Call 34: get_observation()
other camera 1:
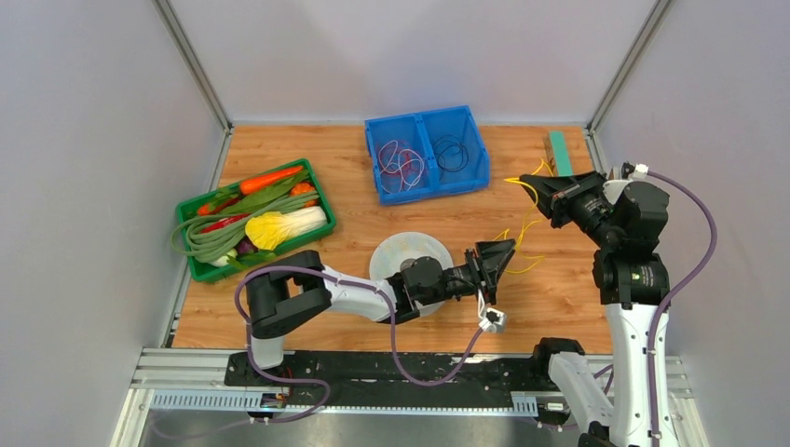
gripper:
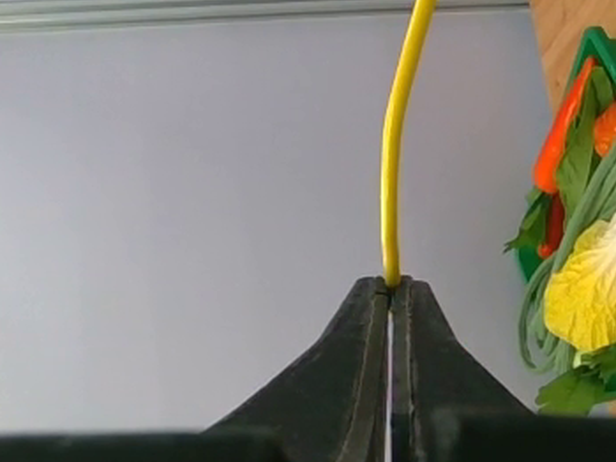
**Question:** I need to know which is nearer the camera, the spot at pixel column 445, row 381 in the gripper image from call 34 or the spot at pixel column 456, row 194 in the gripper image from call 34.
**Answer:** the spot at pixel column 445, row 381 in the gripper image from call 34

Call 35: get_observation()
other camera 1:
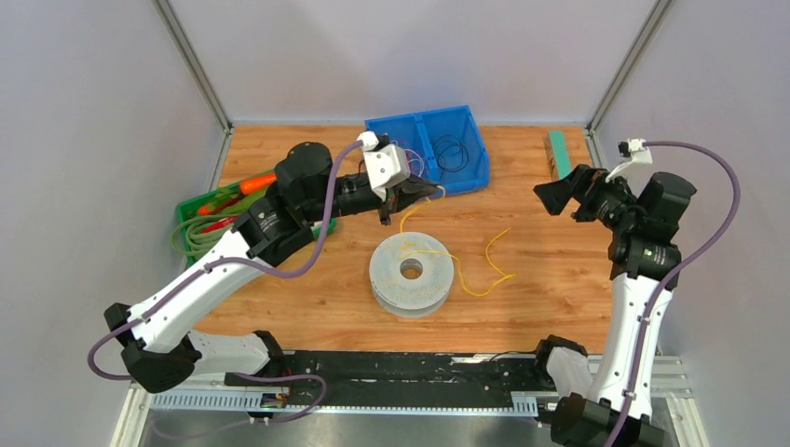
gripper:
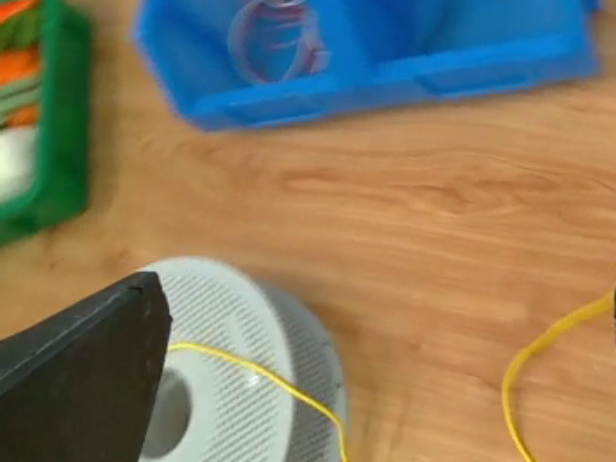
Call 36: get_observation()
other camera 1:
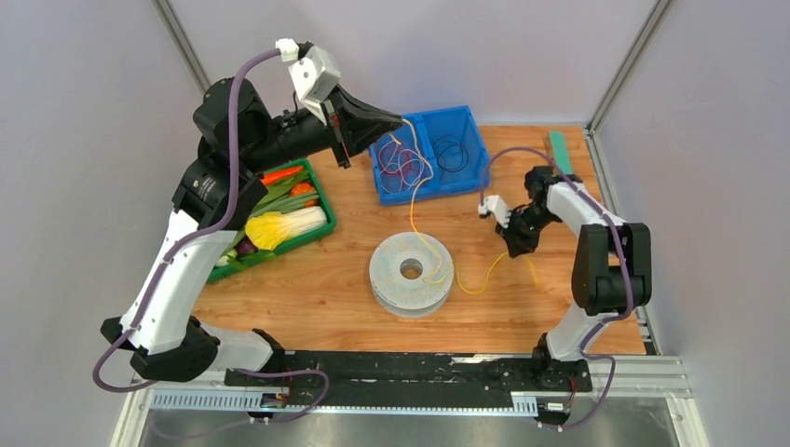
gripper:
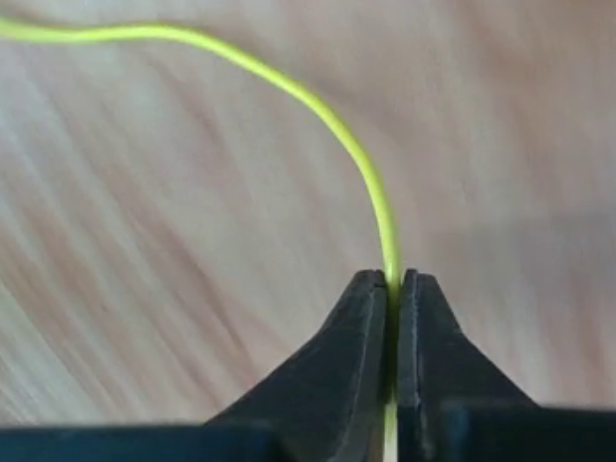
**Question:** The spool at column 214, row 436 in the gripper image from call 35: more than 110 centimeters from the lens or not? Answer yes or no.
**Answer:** no

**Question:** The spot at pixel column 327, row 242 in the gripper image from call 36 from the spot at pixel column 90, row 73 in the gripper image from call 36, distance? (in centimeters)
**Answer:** 7.0 centimeters

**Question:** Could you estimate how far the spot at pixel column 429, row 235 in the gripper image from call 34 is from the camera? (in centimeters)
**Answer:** 98.5 centimeters

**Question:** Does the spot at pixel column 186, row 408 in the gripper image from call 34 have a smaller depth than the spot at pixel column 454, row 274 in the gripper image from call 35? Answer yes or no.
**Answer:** no

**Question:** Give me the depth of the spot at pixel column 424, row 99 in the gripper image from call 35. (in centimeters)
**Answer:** 50.5 centimeters

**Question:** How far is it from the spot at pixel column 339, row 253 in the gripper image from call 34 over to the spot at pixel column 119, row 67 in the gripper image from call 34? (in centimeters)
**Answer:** 37.9 centimeters

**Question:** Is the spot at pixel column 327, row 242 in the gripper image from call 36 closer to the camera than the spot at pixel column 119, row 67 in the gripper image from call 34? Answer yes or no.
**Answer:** yes

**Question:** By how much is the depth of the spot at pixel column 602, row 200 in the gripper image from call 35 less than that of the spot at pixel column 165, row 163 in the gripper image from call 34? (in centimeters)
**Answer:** 55.2 centimeters

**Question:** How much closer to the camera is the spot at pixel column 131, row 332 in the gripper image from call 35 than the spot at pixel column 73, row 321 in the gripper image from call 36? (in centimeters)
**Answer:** 9.6 centimeters

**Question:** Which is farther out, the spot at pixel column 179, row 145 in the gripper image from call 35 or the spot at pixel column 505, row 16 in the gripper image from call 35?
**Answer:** the spot at pixel column 179, row 145 in the gripper image from call 35

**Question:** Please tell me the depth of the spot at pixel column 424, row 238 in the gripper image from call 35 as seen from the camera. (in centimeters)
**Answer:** 49.8 centimeters

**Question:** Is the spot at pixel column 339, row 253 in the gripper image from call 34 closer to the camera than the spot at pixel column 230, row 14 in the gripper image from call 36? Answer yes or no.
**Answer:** no

